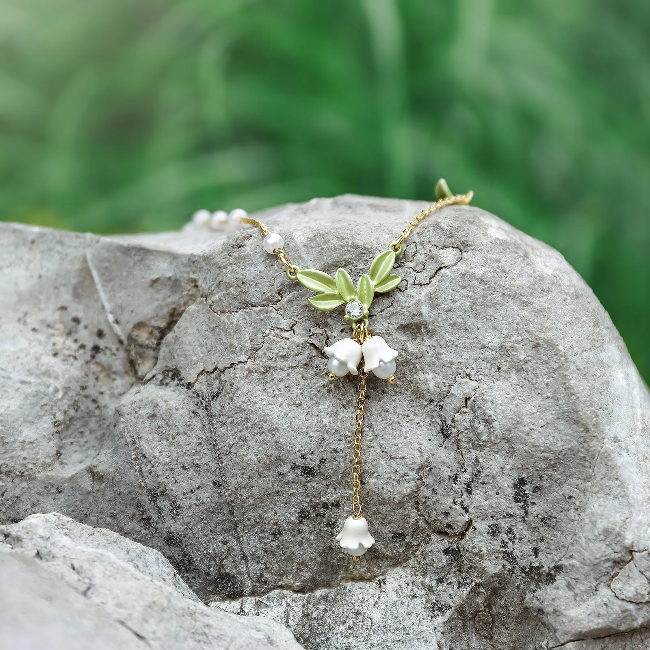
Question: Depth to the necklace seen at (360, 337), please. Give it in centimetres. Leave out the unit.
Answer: 24.0

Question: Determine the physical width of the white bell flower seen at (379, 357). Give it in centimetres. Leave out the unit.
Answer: 0.9

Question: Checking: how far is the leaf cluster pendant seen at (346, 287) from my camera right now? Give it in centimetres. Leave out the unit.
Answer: 24.2

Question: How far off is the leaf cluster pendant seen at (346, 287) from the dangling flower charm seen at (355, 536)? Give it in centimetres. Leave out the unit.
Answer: 6.2

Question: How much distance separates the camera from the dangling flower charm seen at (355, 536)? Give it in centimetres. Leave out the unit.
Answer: 23.0

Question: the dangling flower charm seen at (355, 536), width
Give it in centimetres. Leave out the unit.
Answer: 1.0

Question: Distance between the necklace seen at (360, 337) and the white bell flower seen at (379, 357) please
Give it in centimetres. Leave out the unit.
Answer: 0.9

